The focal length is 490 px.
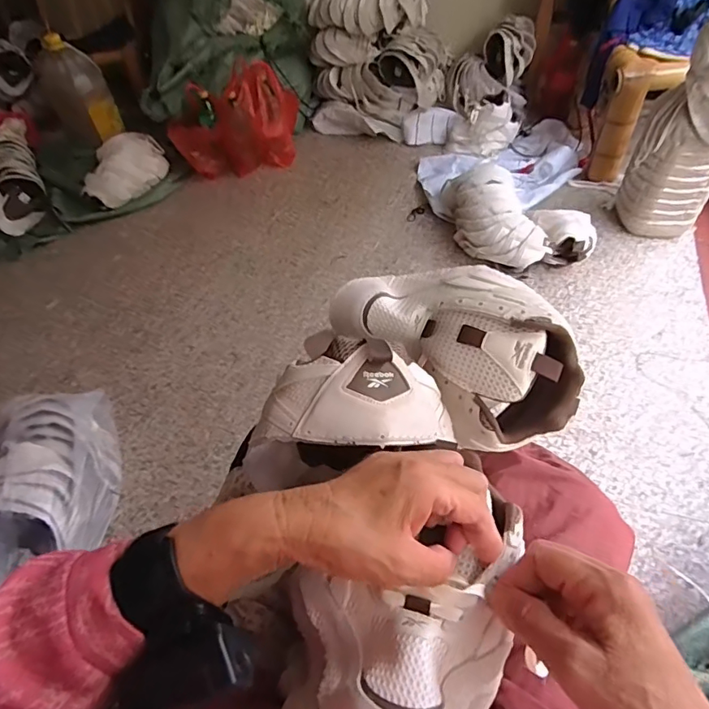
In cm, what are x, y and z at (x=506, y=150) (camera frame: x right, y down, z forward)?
(48.3, -64.7, 157.9)

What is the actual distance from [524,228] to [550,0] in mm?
953

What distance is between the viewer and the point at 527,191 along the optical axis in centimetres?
142.4

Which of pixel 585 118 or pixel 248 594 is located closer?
pixel 248 594

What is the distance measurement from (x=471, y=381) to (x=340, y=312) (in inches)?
4.89

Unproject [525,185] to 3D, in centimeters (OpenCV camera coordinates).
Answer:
(49.9, -49.1, 144.3)

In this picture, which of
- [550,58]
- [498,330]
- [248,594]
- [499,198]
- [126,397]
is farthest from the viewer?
[550,58]

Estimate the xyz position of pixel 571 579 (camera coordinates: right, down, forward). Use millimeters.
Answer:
(115, 119, 257)

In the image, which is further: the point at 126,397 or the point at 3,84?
the point at 3,84

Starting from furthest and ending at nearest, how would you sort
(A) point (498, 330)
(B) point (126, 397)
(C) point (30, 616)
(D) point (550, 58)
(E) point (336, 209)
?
(D) point (550, 58), (E) point (336, 209), (B) point (126, 397), (A) point (498, 330), (C) point (30, 616)

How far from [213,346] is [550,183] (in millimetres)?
1071

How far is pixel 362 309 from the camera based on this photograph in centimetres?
41.6

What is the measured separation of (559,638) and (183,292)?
1202 millimetres

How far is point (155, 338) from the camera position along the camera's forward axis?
116.9cm

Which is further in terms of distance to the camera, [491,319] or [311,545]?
[491,319]

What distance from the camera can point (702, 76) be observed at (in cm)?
103.9

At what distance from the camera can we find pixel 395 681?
26.6 centimetres

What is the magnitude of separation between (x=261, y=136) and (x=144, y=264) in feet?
1.850

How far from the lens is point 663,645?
23.0 centimetres

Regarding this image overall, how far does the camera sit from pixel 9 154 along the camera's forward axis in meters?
1.454

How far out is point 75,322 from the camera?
121.9 centimetres

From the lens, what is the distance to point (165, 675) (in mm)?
242

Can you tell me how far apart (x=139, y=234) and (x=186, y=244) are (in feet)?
0.539
